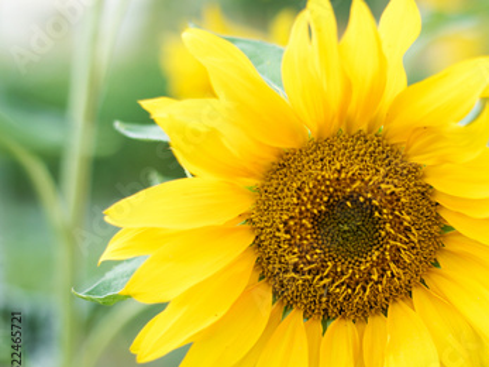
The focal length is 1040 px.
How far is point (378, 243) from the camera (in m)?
0.377
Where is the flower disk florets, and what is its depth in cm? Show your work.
Location: (344, 226)
Edges: (269, 281), (420, 171)
Apparent size = √((420 - 269)² + (281 - 171)²) = 187 px
True size ≈ 6.6 cm
Distance from the camera = focal length · true size / apparent size = 1040 · 6.6 / 187 = 36.7 cm
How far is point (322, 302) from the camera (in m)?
0.371
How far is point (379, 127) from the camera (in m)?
0.362
